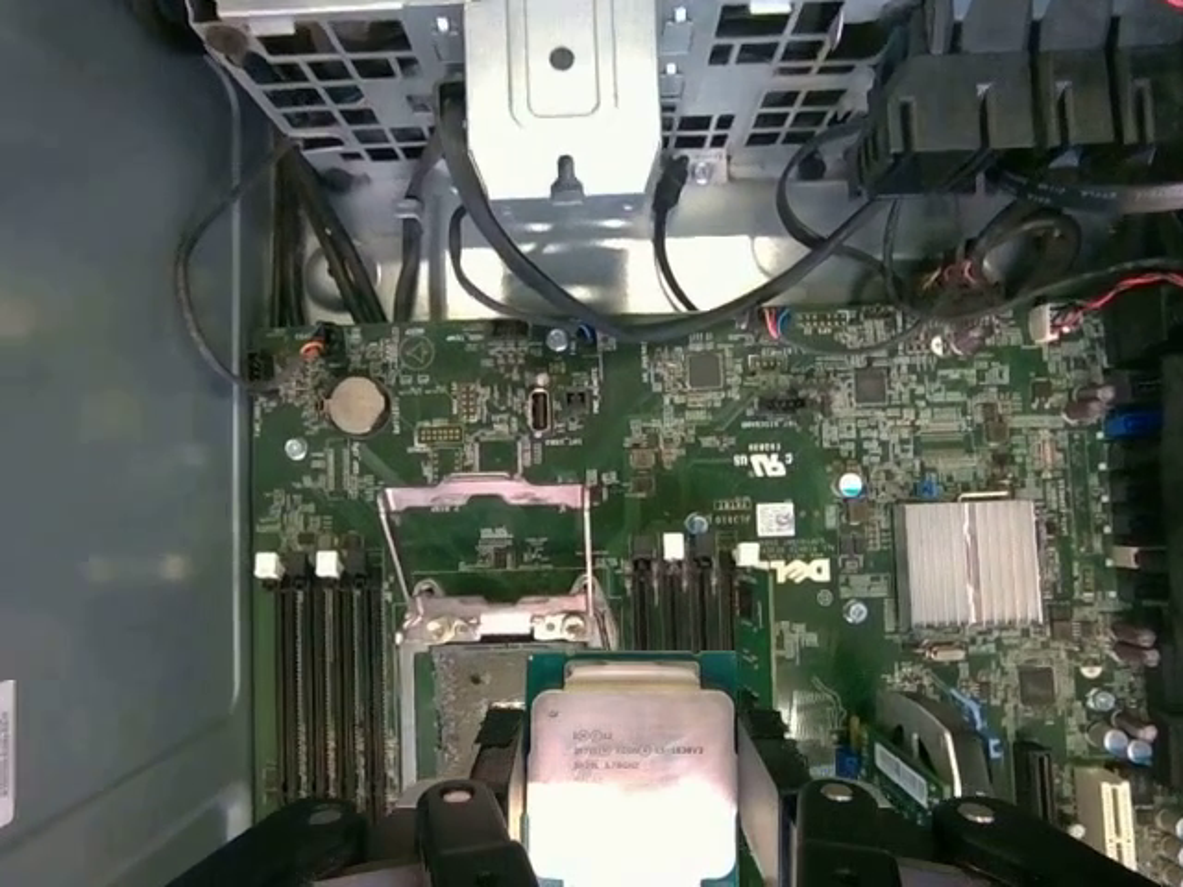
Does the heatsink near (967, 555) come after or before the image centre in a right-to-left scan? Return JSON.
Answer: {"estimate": "before"}
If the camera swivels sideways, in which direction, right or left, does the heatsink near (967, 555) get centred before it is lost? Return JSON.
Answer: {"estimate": "right"}
